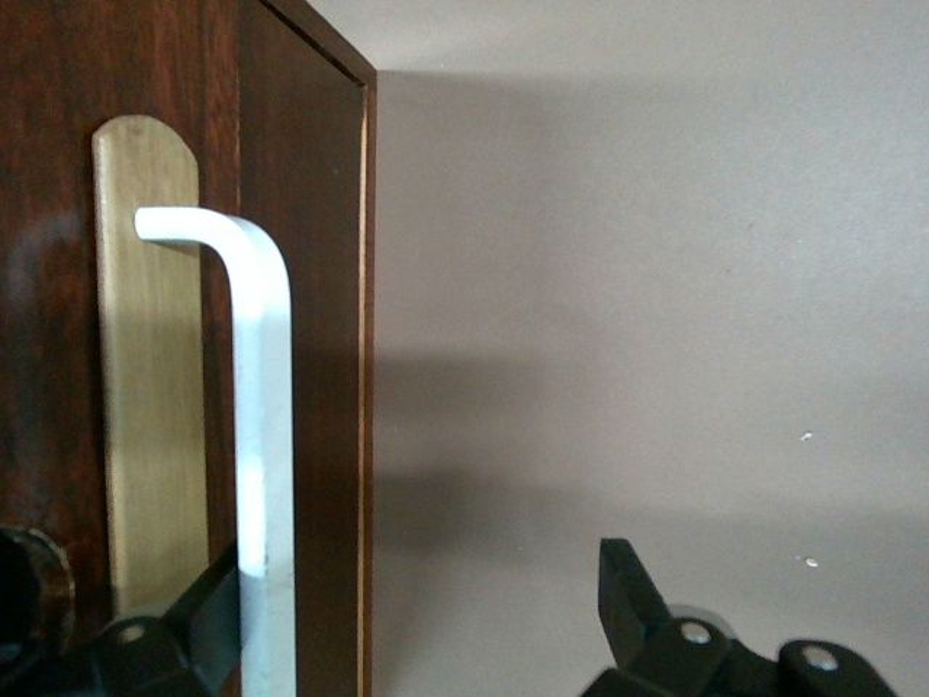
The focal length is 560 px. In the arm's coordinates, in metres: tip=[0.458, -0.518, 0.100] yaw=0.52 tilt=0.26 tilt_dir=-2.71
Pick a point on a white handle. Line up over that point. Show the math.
White handle: at (256, 269)
Where the gripper would land: (506, 468)
Offset right in the image ≈ -0.025 m
Offset up in the image ≈ 0.083 m
Image right, in the arm's axes = (cos(yaw), sin(yaw)) = (cos(0.52), sin(0.52)) = (0.868, 0.497)
Image up, in the arm's axes = (-sin(yaw), cos(yaw)) = (-0.497, 0.868)
Move = offset right × image right + offset up × image up = -0.025 × (0.868, 0.497) + 0.083 × (-0.497, 0.868) = (-0.063, 0.060) m
Target = tip + move = (0.458, -0.518) + (-0.063, 0.060) = (0.395, -0.458) m
Length of the move = √((-0.063)² + 0.060²) = 0.087 m
Lined up before the move (within 0.02 m)? 0.087 ≥ 0.02, so no
